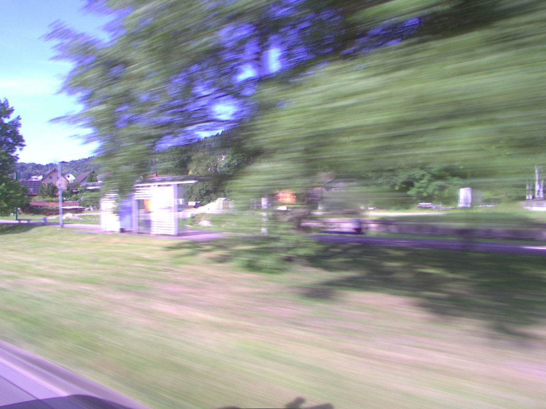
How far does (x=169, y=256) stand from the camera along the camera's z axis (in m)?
11.3

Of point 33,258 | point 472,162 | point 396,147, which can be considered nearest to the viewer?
point 472,162

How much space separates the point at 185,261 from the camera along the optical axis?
10268 mm

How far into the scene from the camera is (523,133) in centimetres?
237

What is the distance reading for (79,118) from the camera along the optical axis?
6476 mm

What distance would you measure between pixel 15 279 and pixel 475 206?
854 centimetres

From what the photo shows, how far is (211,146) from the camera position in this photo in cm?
1084

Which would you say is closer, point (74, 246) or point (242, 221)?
point (242, 221)

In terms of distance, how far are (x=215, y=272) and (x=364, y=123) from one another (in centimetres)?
630

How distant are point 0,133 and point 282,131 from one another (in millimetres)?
28956

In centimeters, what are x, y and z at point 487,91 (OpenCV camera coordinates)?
(138, -70, 222)

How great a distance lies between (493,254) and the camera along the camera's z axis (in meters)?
10.3

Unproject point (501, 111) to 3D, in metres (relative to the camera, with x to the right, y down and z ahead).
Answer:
(1.62, -0.64, 2.45)

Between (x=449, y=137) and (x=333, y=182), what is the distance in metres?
1.19

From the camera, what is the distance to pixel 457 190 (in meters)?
2.30

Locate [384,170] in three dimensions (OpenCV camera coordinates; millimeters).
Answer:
(877, -257, 2690)

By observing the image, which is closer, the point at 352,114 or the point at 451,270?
the point at 352,114

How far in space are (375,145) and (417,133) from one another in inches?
12.2

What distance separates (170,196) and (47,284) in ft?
31.9

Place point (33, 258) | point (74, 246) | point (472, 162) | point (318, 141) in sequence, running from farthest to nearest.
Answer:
point (74, 246)
point (33, 258)
point (318, 141)
point (472, 162)

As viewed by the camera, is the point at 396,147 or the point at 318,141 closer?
the point at 396,147

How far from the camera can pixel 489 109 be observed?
2288 mm

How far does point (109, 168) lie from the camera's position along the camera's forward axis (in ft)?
22.9
